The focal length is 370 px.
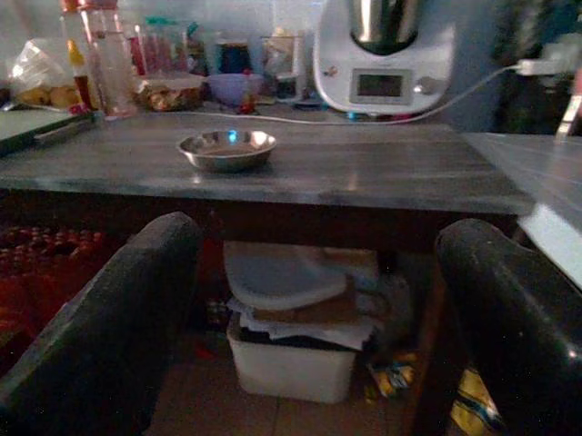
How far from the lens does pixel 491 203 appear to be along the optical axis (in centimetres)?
38.7

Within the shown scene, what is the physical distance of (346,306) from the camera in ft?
2.73

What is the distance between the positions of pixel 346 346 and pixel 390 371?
0.570 feet

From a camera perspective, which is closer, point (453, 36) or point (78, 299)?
point (78, 299)

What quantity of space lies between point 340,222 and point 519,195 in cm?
19.4

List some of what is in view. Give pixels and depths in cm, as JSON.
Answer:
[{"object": "long grey wood-grain counter", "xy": [364, 168], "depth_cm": 48.8}, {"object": "small screen", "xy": [380, 85], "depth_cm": 73.4}, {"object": "small shiny round metal bowl", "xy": [226, 148], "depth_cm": 54.3}]

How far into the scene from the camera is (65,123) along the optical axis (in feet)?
2.23

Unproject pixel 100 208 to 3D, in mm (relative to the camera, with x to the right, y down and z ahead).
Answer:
(-241, -6, 466)

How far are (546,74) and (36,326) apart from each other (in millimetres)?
1082

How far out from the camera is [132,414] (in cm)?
6.6

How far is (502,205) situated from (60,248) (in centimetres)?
79.5

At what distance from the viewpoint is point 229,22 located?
0.92 metres

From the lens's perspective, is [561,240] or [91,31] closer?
[561,240]

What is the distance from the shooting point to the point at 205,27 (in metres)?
0.93

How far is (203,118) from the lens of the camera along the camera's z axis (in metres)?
0.79

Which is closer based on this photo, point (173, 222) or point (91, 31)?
point (173, 222)

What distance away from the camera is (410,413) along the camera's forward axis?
0.59 metres

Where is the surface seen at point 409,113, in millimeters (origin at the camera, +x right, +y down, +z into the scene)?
(233, -193, 717)
